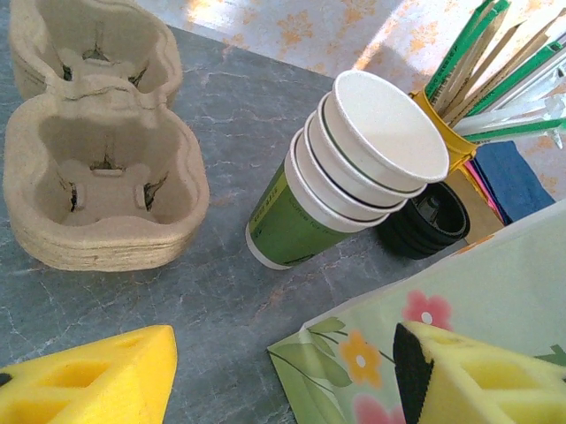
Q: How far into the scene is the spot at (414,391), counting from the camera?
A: About 7.9 cm
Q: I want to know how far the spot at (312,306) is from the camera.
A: About 31.1 cm
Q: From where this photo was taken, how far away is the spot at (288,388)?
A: About 25.2 cm
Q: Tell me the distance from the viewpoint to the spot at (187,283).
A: About 26.7 cm
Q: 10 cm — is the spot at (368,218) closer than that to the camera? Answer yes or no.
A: No
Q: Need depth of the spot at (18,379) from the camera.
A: About 6.4 cm
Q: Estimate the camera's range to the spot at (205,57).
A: About 42.1 cm
